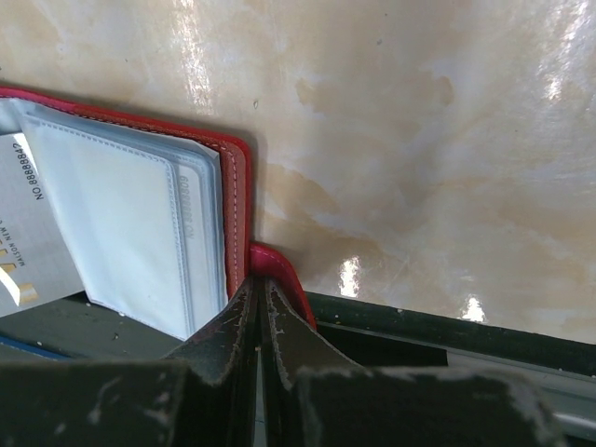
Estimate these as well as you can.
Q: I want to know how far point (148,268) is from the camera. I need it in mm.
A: 146
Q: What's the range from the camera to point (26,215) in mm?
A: 144
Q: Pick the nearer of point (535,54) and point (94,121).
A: point (535,54)
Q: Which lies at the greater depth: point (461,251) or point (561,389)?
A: point (561,389)
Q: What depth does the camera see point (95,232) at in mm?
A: 145
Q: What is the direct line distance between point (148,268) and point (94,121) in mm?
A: 55
